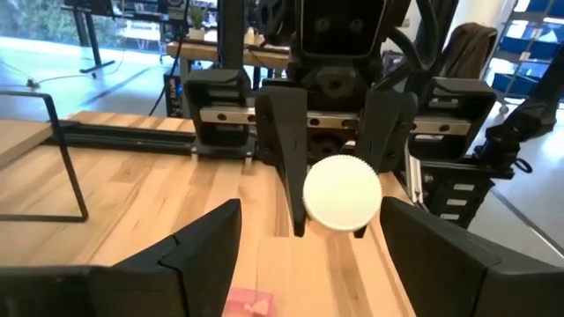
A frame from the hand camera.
lateral correction for the white cap (cm; count right as positive) ... +0.9
depth at the white cap (cm) ... 9.5
Own-frame vertical gripper shift toward the white cap ... up
